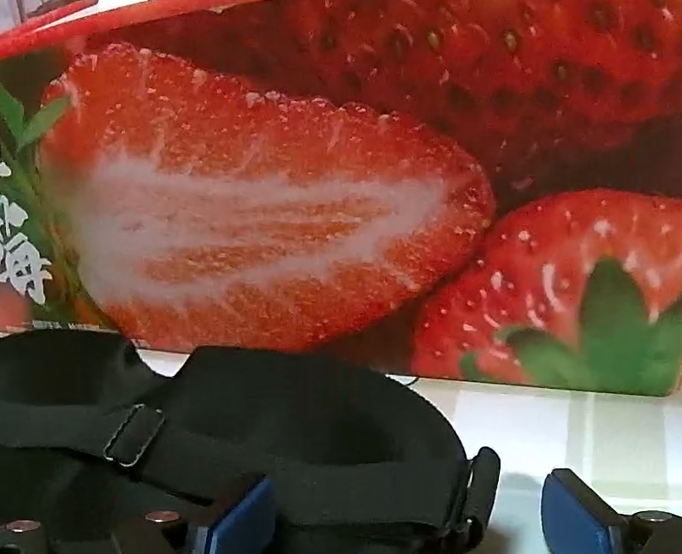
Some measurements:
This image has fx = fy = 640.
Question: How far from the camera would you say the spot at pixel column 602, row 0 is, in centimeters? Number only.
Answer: 12.2

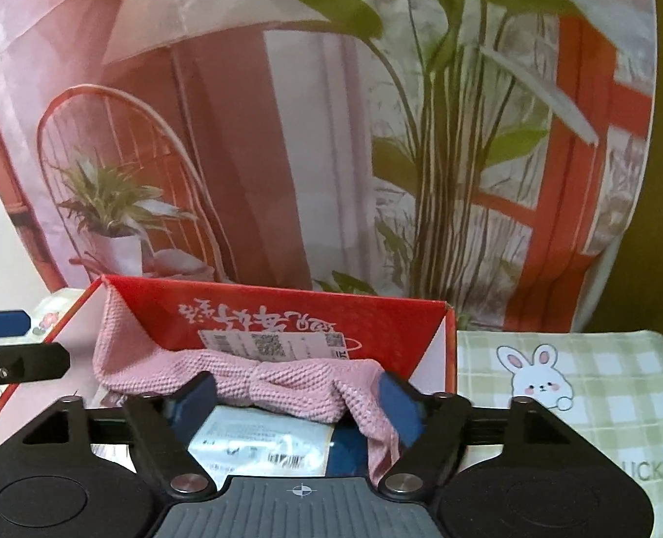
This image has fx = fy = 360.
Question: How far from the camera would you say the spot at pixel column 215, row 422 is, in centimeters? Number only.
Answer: 22.1

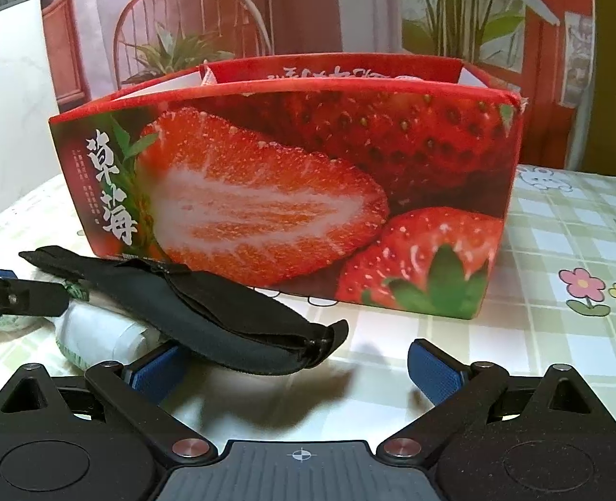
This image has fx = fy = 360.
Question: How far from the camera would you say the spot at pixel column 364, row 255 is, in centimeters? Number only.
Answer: 18.7

